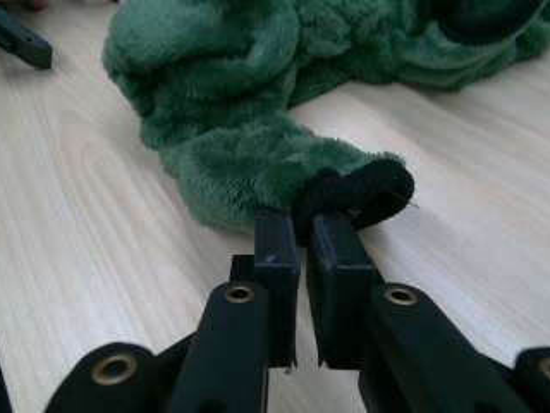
Find a black cuff and give the pixel. Answer: (x=361, y=195)
